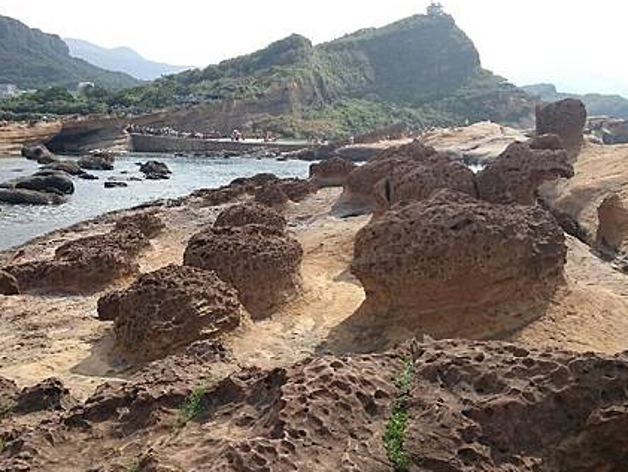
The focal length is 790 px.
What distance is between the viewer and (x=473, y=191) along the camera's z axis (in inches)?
657

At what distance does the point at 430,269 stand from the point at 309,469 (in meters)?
5.56

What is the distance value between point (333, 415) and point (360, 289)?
775cm

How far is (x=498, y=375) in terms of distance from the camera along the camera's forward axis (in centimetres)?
491

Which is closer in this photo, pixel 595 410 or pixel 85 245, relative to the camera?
pixel 595 410

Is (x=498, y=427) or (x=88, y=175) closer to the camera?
(x=498, y=427)

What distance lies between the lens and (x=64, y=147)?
6655 cm

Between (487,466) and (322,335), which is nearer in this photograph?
(487,466)

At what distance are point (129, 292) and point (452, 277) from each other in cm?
390

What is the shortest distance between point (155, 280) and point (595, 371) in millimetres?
5793

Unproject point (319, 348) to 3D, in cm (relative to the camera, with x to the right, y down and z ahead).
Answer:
(7, 135, 950)

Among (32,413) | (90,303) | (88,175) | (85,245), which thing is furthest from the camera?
(88,175)

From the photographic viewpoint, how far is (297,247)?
38.8ft

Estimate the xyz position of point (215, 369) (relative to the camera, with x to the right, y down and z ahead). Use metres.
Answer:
(-0.83, 1.12, 6.60)

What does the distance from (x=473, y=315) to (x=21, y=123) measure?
61862mm

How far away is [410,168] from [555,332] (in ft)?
27.6

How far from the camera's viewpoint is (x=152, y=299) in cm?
917

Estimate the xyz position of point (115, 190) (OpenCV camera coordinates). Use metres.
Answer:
(-9.11, -2.09, 35.83)

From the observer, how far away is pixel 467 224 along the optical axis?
9.37 metres

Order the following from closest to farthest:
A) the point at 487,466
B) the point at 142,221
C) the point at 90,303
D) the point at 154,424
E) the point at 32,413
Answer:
1. the point at 487,466
2. the point at 154,424
3. the point at 32,413
4. the point at 90,303
5. the point at 142,221

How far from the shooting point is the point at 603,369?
16.2 feet

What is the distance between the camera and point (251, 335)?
9588 mm

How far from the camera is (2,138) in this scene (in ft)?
192
